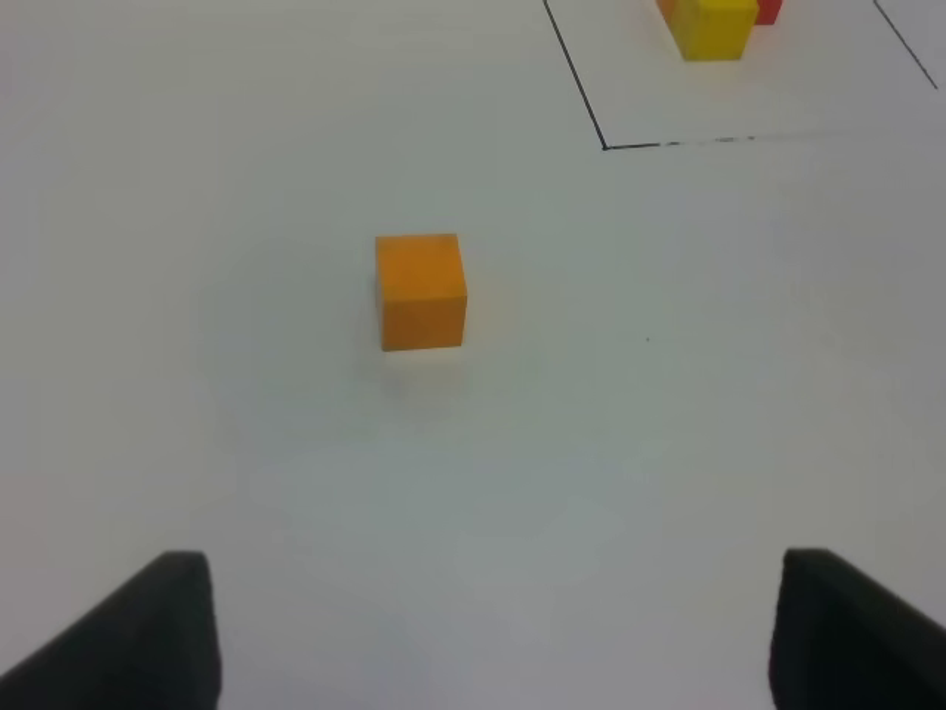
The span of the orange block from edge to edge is 1.6 in.
